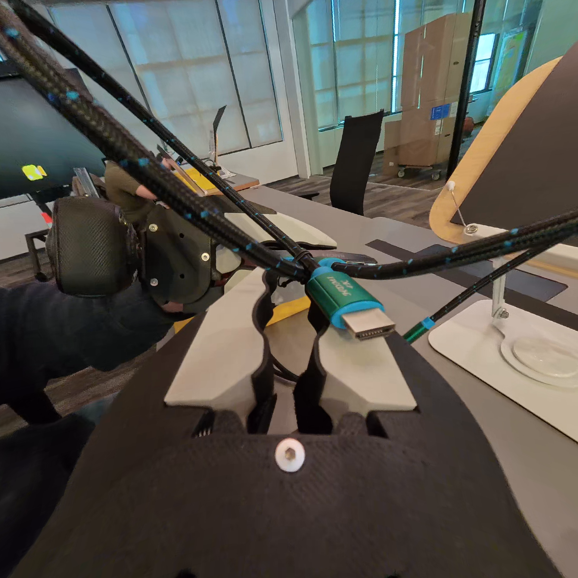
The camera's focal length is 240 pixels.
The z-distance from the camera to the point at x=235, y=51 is 408.6cm.
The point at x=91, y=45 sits 339.2cm from the camera.
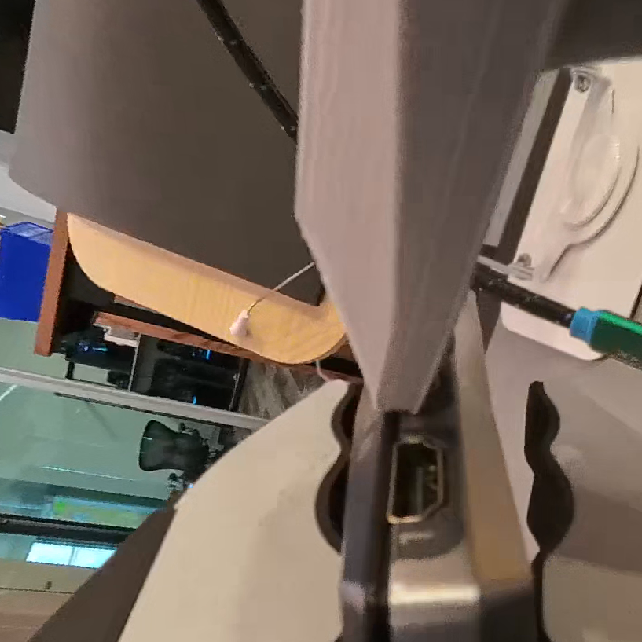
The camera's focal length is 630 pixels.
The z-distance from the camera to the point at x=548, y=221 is 47.5cm.
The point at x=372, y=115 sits 5.2cm from the camera.
